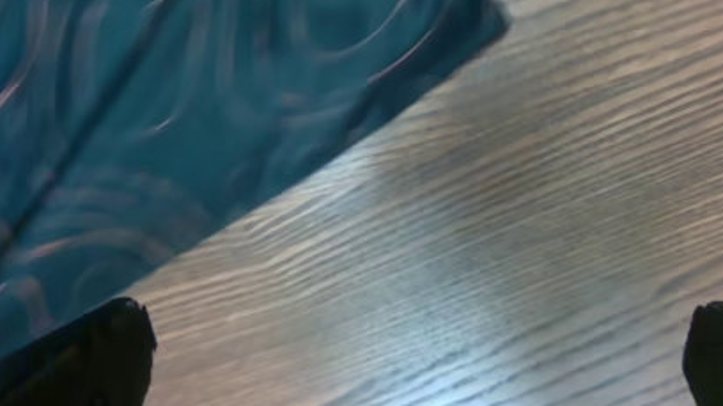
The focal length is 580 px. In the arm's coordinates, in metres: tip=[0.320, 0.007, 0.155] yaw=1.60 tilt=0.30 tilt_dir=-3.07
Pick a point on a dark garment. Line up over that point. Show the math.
Dark garment: at (142, 41)
Spot straight below the gripper: (424, 151)
Gap right in the image ≈ -0.127 m
Gap up in the image ≈ 0.048 m
Image right, in the arm's axes = (cos(yaw), sin(yaw)) = (cos(1.60), sin(1.60)) = (-0.029, 1.000)
Image up, in the arm's axes = (-sin(yaw), cos(yaw)) = (-1.000, -0.029)
Move = gap right × image right + gap up × image up = -0.127 × (-0.029, 1.000) + 0.048 × (-1.000, -0.029) = (-0.044, -0.128) m
New position = tip + move = (0.320, 0.007) + (-0.044, -0.128) = (0.276, -0.121) m
Length of the move = √((-0.044)² + (-0.128)²) = 0.135 m
Lined up already (within 0.02 m)? 0.135 ≥ 0.02, so no
